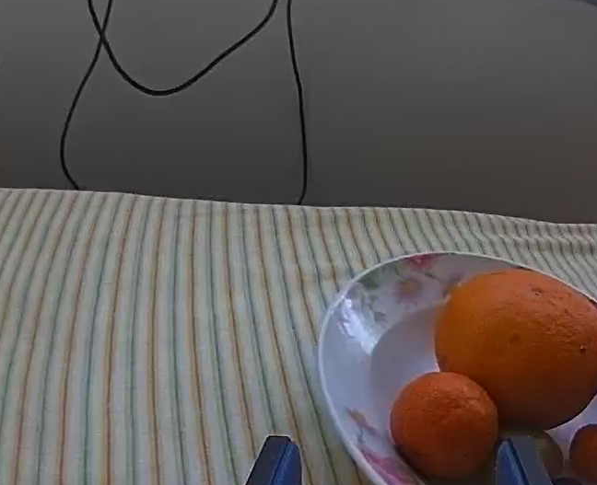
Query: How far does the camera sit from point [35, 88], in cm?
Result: 46 cm
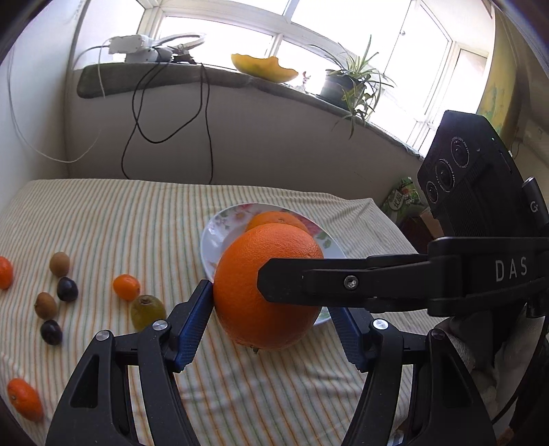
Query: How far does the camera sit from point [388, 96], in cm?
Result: 122 cm
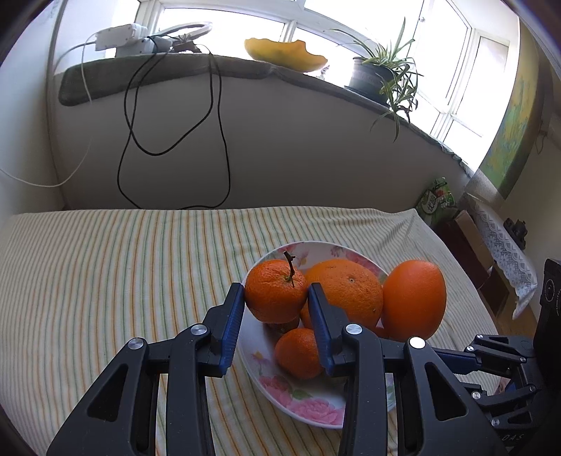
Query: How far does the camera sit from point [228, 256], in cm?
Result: 22 cm
